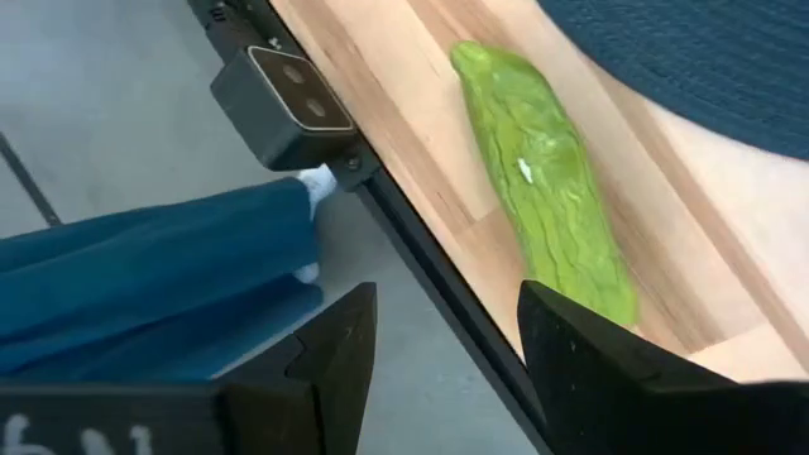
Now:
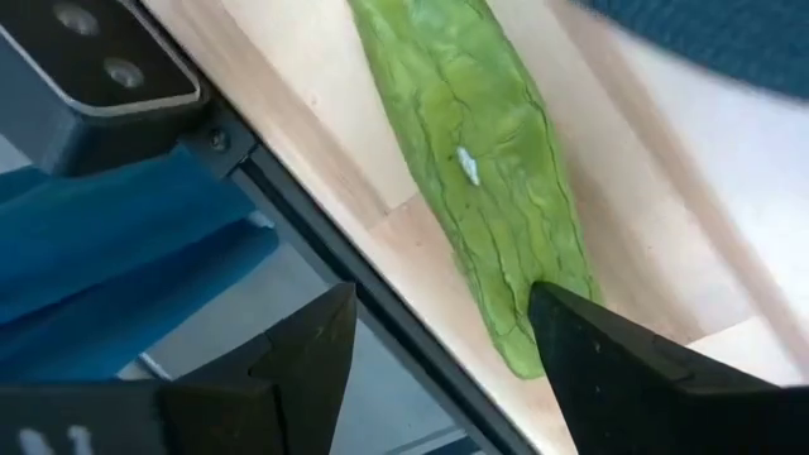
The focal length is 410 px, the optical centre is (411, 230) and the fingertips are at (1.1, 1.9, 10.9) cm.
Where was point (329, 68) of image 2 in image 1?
[440, 116]
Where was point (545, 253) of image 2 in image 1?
[580, 237]
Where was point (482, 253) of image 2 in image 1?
[534, 233]
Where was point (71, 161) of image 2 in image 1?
[280, 157]
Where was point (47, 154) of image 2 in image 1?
[267, 151]
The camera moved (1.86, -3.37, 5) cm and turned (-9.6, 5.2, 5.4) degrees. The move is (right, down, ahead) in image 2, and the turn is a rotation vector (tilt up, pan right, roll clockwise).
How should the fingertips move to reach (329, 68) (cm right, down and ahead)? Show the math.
In image 1: (440, 116)
Lens distortion: small
Without the rotation = (440, 116) rotated by (9.6, -5.2, -5.4) degrees = (388, 37)
Shift in x = 388 − 329 = 59 px
Pixels from centre = 388 − 411 = -23 px
Depth = (focal length × move right − pixels from centre × move ahead) ÷ shift = (410 × 1.86 − (-23) × 5) ÷ 59 = (762.6 − (-115)) ÷ 59 = 877.6 ÷ 59 = 14.9 cm
Right of the camera = (x − centre x) × depth ÷ focal length = (329 − 411) × 14.9 ÷ 410 = -3.0 cm
Down from the camera = (y − centre y) × depth ÷ focal length = (68 − 230) × 14.9 ÷ 410 = -5.9 cm
Offset = (right, down, depth) − fingertips = (-3.0, -5.9, 14.9) − (1.1, 1.9, 10.9) = (-4.1, -7.8, 4.0) cm
Would the fingertips close on that exact spot? no
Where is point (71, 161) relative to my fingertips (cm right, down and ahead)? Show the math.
In image 1: (280, 157)
Lens distortion: small
Without the rotation = (280, 157) rotated by (9.6, -5.2, -5.4) degrees = (220, 95)
Shift in x = 220 − 71 = 149 px
Pixels from centre = 220 − 411 = -191 px
Depth = (focal length × move right − pixels from centre × move ahead) ÷ shift = (410 × 1.86 − (-191) × 5) ÷ 149 = (762.6 − (-955)) ÷ 149 = 1717.6 ÷ 149 = 11.5 cm
Right of the camera ≈ -9.7 cm
Down from the camera ≈ -2.0 cm
Offset = (right, down, depth) − fingertips = (-9.7, -2.0, 11.5) − (1.1, 1.9, 10.9) = (-10.8, -3.9, 0.6) cm
Would the fingertips close on that exact spot? no
